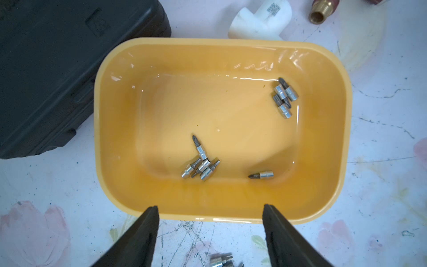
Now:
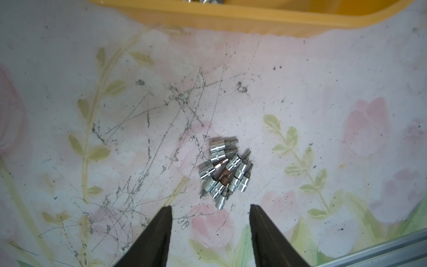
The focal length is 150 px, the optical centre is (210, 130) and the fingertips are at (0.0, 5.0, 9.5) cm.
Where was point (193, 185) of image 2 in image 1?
out of view
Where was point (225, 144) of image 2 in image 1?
[222, 262]
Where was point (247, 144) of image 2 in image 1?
[240, 259]
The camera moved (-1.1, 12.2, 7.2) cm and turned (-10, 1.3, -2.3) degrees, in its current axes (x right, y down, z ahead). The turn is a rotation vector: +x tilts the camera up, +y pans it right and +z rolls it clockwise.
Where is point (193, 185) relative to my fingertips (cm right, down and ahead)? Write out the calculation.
Same point in image 1: out of view, so can't triangulate
Depth ≈ 19.1 cm
Right of the camera ≈ -2.2 cm
Down from the camera ≈ 6.5 cm
From the fingertips = (right, down, depth) - fingertips = (-2.2, 6.5, 19.1) - (0.0, 5.0, 9.5) = (-2.2, 1.5, 9.6) cm
Would the fingertips close on that exact spot? no
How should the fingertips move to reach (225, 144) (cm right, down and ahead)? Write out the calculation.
Same point in image 1: (222, 262)
Lens distortion: small, but non-square pixels can throw off triangulation
Depth ≈ 17.0 cm
Right of the camera = (x - centre x) · depth / focal length = (225 - 210) · 17.0 / 150 = 1.7 cm
Down from the camera = (y - centre y) · depth / focal length = (144 - 130) · 17.0 / 150 = 1.6 cm
From the fingertips = (right, down, depth) - fingertips = (1.7, 1.6, 17.0) - (0.0, 5.0, 9.5) = (1.7, -3.4, 7.5) cm
Would the fingertips close on that exact spot? no
